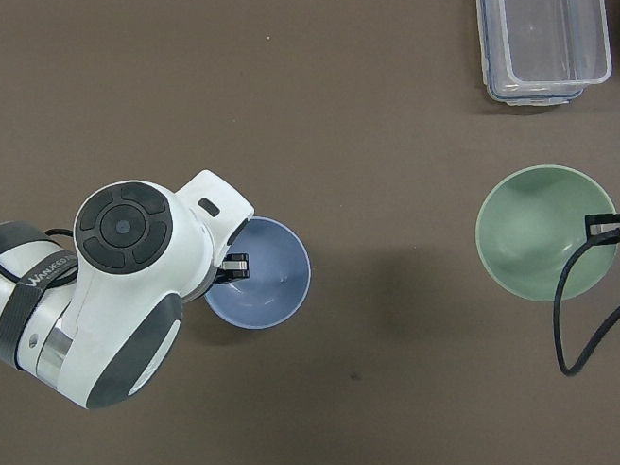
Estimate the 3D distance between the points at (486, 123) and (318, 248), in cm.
28.5
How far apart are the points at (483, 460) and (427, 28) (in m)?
0.573
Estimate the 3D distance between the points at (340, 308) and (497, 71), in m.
0.371
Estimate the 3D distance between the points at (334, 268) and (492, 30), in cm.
38.2
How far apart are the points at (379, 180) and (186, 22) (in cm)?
33.9
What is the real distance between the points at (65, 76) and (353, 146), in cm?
40.3
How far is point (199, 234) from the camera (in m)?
0.511
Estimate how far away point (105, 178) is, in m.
0.868
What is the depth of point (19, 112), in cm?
87.8
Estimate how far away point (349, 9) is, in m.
0.888
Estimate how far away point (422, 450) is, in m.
0.821
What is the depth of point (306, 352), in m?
0.840
